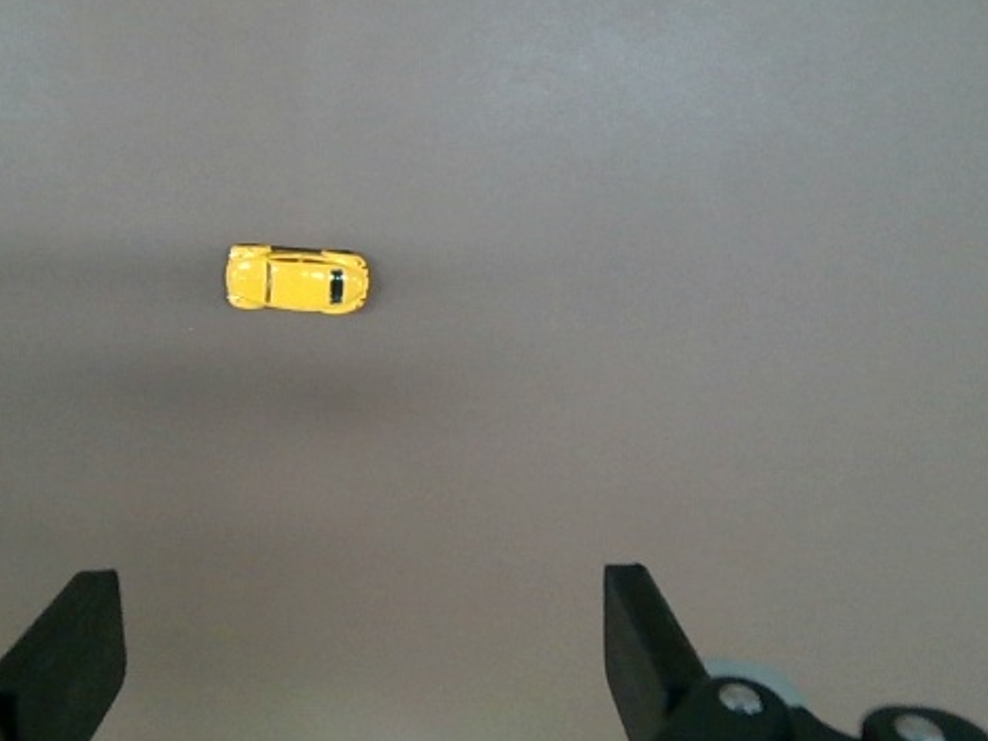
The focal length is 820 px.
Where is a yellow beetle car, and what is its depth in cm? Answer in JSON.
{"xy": [267, 276], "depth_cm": 58.7}
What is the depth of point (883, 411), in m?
0.610
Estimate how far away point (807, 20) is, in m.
0.568
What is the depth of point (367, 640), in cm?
67.2
